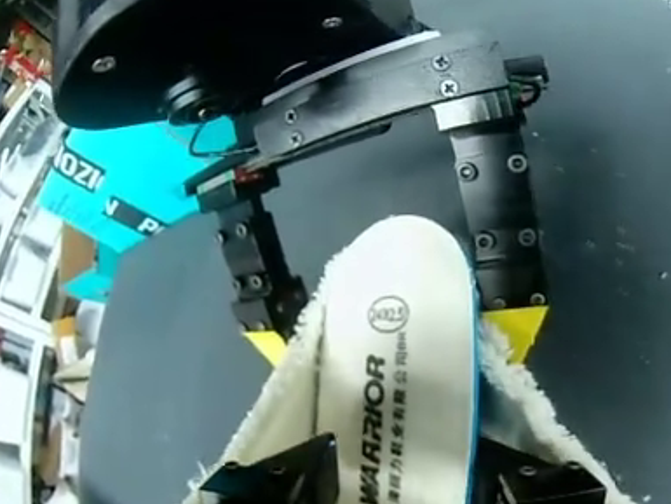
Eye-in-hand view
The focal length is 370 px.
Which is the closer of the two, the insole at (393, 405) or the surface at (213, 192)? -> It looks like the insole at (393, 405) is nearer.
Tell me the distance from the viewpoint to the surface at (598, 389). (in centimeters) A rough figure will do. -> I'd say 11 centimeters.
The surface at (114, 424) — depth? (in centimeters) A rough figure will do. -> Maybe 27 centimeters.
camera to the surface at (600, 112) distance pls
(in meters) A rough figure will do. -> 0.16 meters, roughly.
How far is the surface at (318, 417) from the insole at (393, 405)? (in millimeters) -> Approximately 30 millimeters.
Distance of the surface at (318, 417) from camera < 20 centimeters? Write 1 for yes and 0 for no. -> 1
